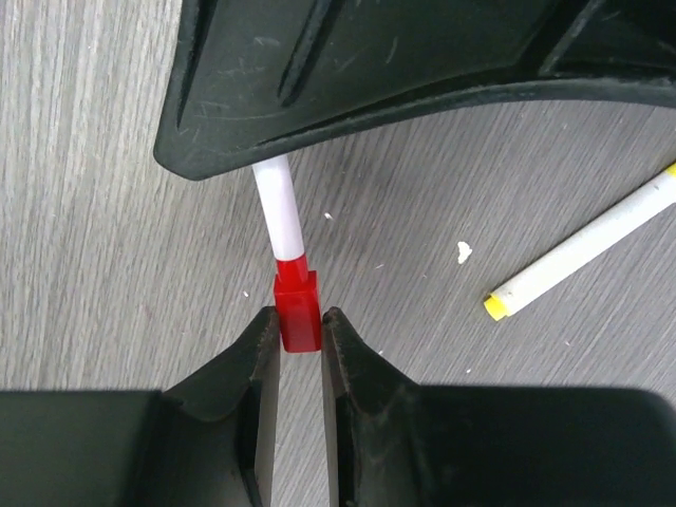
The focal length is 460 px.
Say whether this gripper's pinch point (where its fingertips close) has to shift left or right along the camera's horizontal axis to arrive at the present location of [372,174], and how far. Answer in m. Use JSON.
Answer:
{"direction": "right", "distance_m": 0.027}

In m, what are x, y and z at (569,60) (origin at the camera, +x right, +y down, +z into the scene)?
(0.039, -0.032, 0.080)

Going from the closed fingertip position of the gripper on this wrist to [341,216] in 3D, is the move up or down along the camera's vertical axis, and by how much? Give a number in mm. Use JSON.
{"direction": "up", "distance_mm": 35}

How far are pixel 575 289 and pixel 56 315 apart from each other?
236mm

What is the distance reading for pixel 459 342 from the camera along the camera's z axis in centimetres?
22.6

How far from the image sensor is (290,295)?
134 mm

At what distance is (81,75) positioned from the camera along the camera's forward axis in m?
0.151

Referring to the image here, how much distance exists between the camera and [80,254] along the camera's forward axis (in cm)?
17.7

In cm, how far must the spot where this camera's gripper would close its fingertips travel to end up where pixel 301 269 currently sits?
2.2

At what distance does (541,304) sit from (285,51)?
183mm

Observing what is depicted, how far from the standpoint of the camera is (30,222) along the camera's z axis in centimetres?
16.9

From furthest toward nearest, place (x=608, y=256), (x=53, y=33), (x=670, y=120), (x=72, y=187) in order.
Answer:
(x=608, y=256), (x=670, y=120), (x=72, y=187), (x=53, y=33)

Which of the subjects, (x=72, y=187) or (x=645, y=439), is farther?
(x=72, y=187)

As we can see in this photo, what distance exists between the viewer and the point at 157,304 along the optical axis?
19.2 cm

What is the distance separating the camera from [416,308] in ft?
0.702

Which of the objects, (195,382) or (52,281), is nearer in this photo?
(195,382)

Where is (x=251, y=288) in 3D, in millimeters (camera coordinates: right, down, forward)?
(-38, 15, 196)

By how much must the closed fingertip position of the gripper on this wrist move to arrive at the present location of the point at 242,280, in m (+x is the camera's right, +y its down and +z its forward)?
(-0.028, -0.008, 0.045)

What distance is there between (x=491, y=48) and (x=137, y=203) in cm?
13.9

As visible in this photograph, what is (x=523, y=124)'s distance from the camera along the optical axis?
0.184 meters

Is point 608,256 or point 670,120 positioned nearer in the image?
point 670,120

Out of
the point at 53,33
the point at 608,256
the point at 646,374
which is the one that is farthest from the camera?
the point at 646,374

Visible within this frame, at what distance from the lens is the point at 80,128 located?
0.158 meters

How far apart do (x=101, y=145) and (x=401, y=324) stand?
148mm

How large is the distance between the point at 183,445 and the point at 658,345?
0.900 ft

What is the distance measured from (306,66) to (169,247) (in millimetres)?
115

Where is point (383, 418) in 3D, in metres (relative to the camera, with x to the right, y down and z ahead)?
(0.004, 0.015, 0.043)
